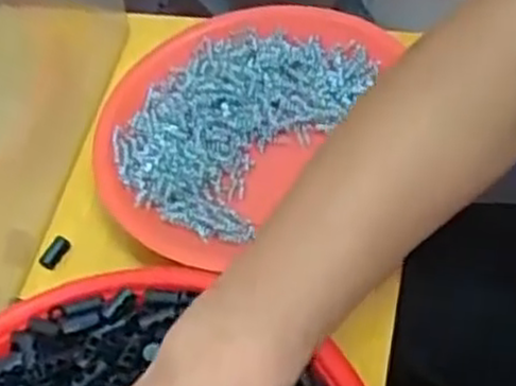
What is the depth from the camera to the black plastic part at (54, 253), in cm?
43.8
